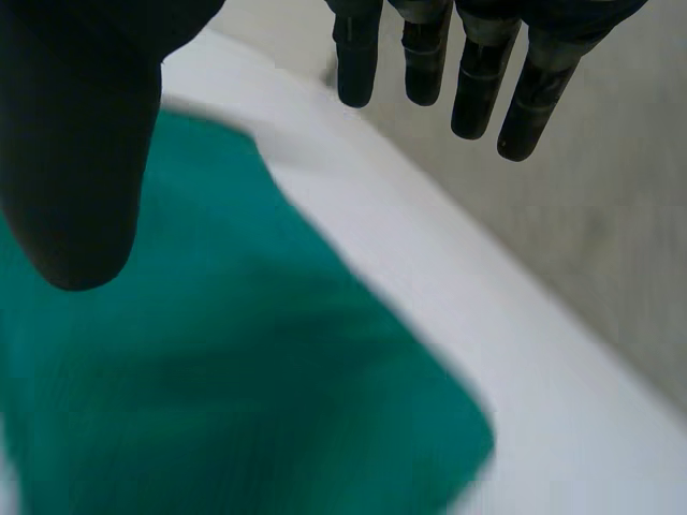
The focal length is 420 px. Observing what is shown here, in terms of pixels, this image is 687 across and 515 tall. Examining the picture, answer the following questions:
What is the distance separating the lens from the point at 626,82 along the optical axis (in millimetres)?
547

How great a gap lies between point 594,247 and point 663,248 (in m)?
0.075

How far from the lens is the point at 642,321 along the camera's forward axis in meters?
0.515

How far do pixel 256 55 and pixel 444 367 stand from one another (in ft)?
2.052

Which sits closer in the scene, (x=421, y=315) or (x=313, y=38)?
(x=421, y=315)

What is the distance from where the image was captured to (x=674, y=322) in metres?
0.494

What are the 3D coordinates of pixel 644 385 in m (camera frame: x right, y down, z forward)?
(0.370, 0.160, 0.508)

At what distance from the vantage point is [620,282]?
53.4 cm

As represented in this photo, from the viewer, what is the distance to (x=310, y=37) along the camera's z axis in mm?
758

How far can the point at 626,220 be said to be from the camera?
535mm

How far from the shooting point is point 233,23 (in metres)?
0.671

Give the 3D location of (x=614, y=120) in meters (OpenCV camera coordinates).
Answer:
(0.363, -0.176, 0.553)

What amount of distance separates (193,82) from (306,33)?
1.100 feet

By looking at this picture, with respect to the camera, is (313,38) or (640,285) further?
(313,38)

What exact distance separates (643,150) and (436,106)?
330 mm

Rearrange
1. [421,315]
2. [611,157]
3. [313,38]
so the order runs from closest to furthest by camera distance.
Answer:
[421,315] → [611,157] → [313,38]

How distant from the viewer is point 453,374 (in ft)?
1.128

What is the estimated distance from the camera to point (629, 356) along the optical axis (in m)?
0.520

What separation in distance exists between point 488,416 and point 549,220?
369 millimetres

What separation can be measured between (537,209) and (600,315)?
16.8cm

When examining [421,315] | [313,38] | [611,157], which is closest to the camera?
[421,315]

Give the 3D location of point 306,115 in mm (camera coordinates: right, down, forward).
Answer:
(-53, -224, 681)
